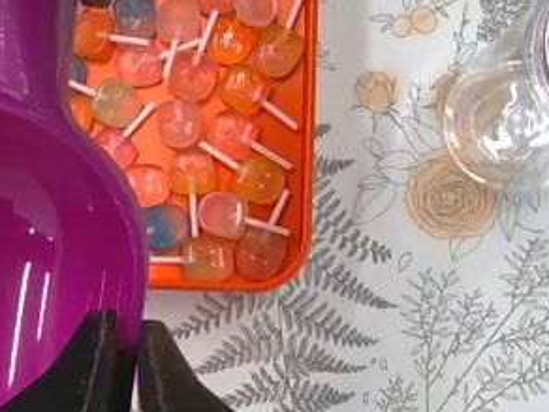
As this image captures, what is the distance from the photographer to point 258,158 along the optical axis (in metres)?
0.337

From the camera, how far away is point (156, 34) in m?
0.340

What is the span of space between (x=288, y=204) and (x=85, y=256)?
0.655 ft

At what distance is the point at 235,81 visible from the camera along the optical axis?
1.111 ft

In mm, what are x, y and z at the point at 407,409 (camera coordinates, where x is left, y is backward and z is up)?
(-57, -336, -89)

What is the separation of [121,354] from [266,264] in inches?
7.99

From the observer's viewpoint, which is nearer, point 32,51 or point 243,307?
point 32,51

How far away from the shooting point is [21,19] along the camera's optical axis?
0.109m

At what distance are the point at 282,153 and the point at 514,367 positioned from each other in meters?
0.137

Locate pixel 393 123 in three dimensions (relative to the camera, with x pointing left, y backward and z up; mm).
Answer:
(-52, -349, 37)

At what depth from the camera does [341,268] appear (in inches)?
13.42

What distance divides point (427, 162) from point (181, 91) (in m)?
0.114

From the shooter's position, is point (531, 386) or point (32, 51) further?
point (531, 386)

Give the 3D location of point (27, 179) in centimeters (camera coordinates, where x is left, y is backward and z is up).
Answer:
(4.7, -13.7, 0.5)

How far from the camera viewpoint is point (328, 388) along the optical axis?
335 millimetres

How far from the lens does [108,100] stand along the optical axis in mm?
337

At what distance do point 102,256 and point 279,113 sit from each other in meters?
0.208

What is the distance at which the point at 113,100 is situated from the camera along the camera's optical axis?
1.106 ft

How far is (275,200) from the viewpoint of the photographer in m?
0.337

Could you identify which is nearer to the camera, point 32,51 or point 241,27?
point 32,51

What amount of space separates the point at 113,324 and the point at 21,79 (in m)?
0.047
